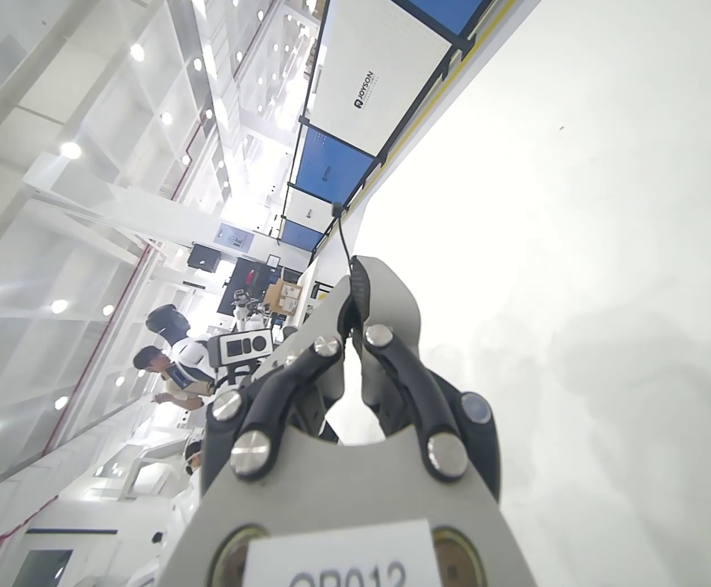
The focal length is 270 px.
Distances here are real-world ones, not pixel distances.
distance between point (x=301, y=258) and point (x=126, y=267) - 17.6 feet
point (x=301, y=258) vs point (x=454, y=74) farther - Point (x=301, y=258)
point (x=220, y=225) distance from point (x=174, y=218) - 2.8 feet
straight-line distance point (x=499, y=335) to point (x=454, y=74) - 8.3 feet
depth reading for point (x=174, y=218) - 17.0 feet
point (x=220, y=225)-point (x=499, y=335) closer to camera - Point (x=499, y=335)
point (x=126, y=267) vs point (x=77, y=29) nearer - Point (x=77, y=29)
